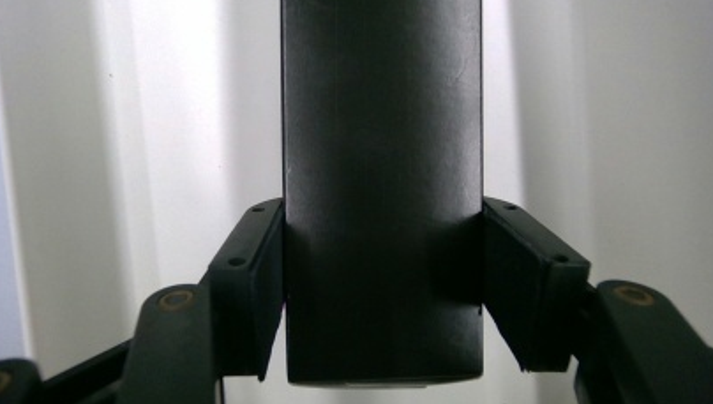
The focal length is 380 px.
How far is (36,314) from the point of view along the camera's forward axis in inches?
4.44

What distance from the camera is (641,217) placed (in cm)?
15.0

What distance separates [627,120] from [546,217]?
0.05 m

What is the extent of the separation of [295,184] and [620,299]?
61 millimetres

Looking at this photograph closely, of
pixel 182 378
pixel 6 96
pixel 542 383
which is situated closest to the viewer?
pixel 182 378

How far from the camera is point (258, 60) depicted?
14.1 centimetres

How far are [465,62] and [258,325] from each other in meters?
0.07

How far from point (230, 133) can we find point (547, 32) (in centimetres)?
13.0

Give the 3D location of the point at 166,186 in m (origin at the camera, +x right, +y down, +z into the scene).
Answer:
(-0.070, -0.006, 0.140)

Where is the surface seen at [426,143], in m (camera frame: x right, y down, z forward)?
(0.014, -0.012, 0.078)

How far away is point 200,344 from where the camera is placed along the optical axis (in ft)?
0.18

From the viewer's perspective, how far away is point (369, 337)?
0.08 metres

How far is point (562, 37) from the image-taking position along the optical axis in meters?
0.15

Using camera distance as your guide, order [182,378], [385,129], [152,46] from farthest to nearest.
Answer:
[152,46] → [385,129] → [182,378]

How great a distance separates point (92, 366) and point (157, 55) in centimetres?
11.6

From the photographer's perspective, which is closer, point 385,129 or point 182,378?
point 182,378

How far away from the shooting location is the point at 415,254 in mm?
79

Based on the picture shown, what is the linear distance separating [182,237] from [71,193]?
0.126 feet

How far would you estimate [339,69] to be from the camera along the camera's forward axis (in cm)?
7.6

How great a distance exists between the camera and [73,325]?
0.401ft

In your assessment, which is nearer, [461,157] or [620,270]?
[461,157]

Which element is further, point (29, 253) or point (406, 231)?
point (29, 253)

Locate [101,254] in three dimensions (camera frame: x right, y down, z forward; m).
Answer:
(-0.090, 0.019, 0.133)
